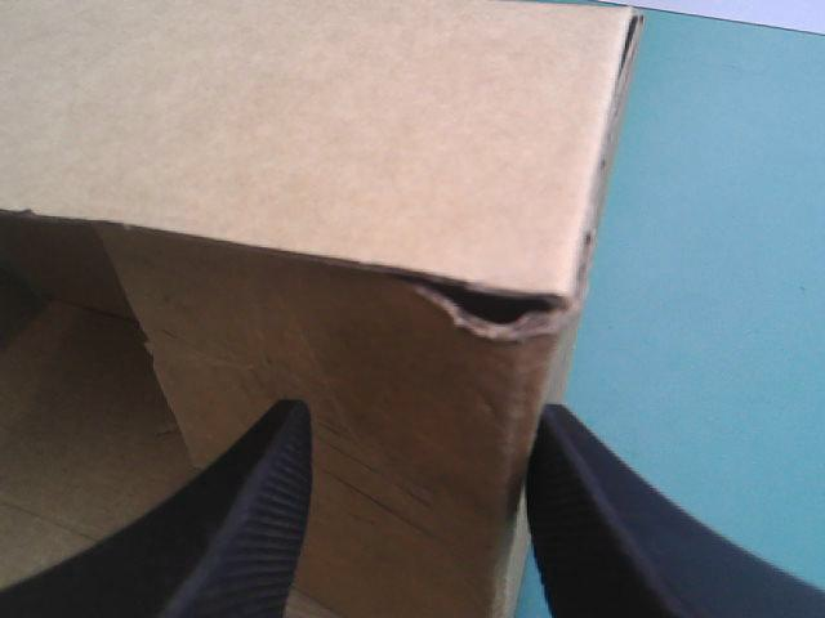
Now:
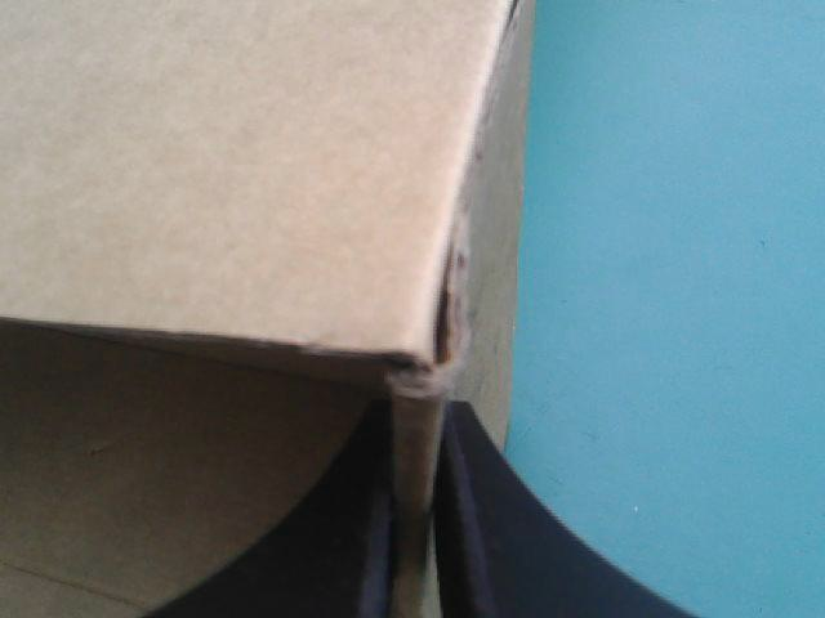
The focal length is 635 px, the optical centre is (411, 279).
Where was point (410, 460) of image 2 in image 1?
moved
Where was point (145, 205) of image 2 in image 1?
[322, 169]
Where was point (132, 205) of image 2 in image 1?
[311, 169]
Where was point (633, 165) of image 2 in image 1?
[667, 214]
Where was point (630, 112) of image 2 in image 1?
[666, 167]
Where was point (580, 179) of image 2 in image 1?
[617, 223]
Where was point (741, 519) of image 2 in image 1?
[759, 545]
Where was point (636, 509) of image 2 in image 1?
hidden
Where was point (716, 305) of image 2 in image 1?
[741, 347]
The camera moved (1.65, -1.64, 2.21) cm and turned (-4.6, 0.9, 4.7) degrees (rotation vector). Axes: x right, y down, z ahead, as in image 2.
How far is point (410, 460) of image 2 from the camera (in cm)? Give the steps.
Match in image 1: it moved, so can't triangulate
Depth by eye ≈ 8.6 cm
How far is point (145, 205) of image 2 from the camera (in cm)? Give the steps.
Match in image 1: (322, 169)
Lens distortion: small
With the camera's turn undone = (322, 169) rotated by (4.6, -0.9, -4.7) degrees = (299, 124)
Disparity in x = 299 − 145 = 154 px
Pixels from centre = 299 − 411 = -112 px
Depth = (focal length × move right − pixels from centre × move ahead) ÷ disparity = (635 × 1.65 − (-112) × 2.21) ÷ 154 = (1047.75 − (-247.52)) ÷ 154 = 1295.27 ÷ 154 = 8.4 cm
